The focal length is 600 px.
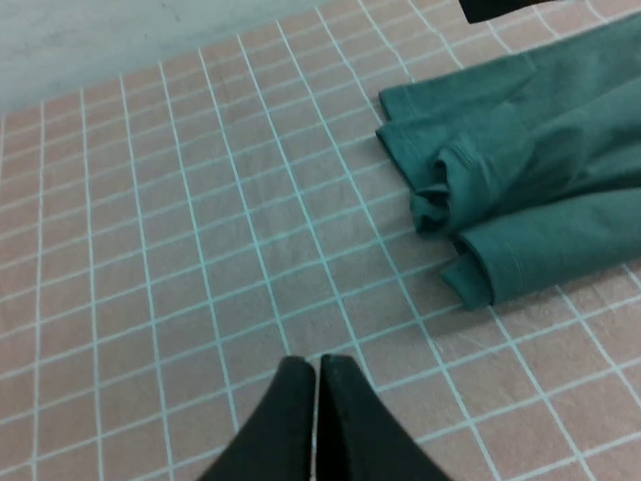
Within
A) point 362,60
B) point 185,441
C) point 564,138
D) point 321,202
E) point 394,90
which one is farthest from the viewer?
point 362,60

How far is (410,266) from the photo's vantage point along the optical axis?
452 millimetres

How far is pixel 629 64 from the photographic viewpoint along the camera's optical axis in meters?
0.487

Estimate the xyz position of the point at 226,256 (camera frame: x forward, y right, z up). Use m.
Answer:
(0.494, -0.078, -0.013)

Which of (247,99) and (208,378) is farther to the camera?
(247,99)

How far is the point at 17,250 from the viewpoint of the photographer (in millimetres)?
546

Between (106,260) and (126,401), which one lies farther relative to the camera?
(106,260)

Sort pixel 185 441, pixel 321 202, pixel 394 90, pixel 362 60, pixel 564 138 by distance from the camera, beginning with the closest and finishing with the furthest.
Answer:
pixel 185 441
pixel 564 138
pixel 321 202
pixel 394 90
pixel 362 60

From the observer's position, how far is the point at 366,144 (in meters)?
0.545

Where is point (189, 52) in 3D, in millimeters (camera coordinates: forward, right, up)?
(698, -152, 218)

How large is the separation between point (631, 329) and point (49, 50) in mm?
637

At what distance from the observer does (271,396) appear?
95 millimetres

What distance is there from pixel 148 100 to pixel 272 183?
211 millimetres

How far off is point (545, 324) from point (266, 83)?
1.240ft

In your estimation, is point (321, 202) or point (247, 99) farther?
point (247, 99)

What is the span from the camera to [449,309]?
424 mm

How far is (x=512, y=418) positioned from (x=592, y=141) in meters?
0.211

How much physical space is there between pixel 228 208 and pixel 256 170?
0.050 meters

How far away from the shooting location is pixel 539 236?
1.337 ft

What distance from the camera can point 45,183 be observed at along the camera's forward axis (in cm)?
59.9

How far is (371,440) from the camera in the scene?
83mm

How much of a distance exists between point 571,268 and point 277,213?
0.769ft

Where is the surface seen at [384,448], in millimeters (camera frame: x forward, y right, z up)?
(82, 9, -28)
